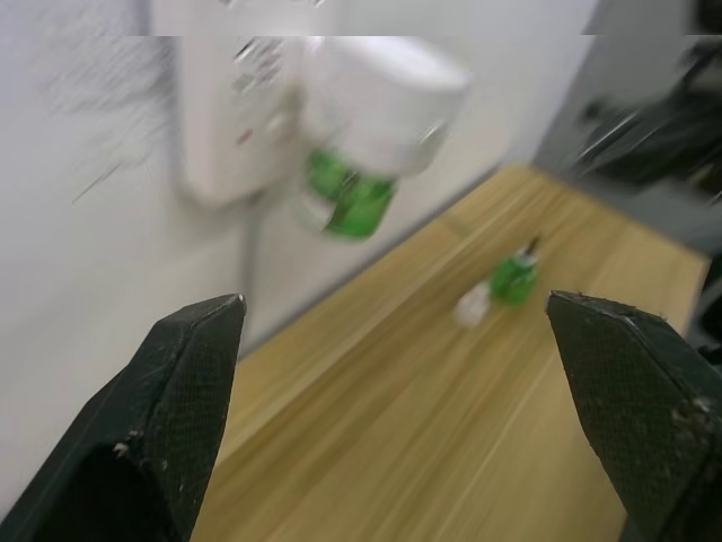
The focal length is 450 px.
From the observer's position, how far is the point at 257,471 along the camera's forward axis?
29.9cm

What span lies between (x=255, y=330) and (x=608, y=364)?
298mm

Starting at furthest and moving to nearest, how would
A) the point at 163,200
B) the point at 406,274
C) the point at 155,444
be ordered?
the point at 406,274 > the point at 163,200 > the point at 155,444

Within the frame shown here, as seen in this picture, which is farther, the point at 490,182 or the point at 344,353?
the point at 490,182

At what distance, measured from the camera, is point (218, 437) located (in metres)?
0.08

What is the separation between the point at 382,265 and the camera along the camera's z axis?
464 mm

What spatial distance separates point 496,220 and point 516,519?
34.8cm

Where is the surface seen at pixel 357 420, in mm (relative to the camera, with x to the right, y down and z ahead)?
(0, 114, 336)

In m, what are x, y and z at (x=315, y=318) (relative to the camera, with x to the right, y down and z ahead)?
(-0.038, 0.045, 0.400)

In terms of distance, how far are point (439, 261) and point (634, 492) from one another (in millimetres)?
415

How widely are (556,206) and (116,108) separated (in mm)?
563

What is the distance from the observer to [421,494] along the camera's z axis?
0.30 metres

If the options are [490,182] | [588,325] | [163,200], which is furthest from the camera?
[490,182]

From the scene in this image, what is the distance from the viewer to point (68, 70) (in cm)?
15.2

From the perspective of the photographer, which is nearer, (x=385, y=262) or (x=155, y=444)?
(x=155, y=444)

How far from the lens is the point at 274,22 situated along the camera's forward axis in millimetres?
175

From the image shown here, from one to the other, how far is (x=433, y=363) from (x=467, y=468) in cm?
9.0

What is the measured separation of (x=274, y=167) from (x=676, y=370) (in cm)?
18.9

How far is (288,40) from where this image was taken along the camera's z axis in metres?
0.18

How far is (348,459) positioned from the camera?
1.029 ft

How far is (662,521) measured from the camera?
6.4cm

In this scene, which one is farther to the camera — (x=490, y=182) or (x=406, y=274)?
(x=490, y=182)

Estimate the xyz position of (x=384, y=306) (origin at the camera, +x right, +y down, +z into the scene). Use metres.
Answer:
(0.025, 0.036, 0.422)
